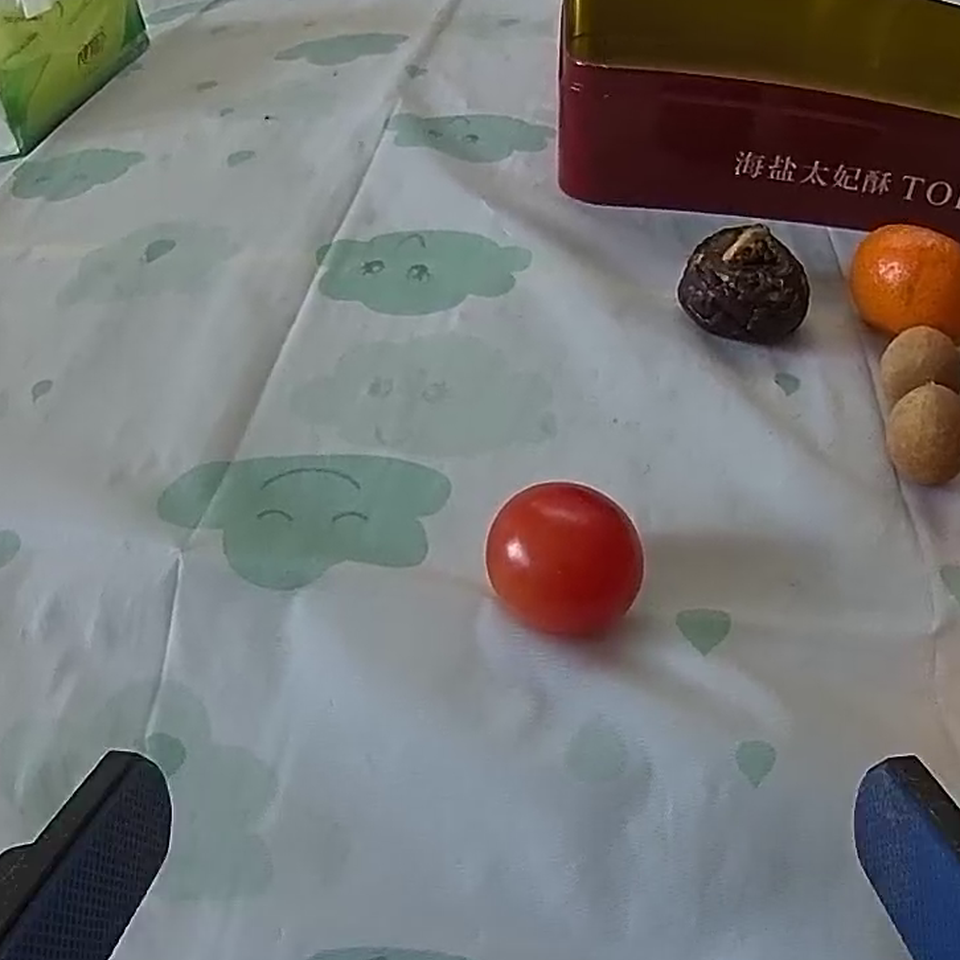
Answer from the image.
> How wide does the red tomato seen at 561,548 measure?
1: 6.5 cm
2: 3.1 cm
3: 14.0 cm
2
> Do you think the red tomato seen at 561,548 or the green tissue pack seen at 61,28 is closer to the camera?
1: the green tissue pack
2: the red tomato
2
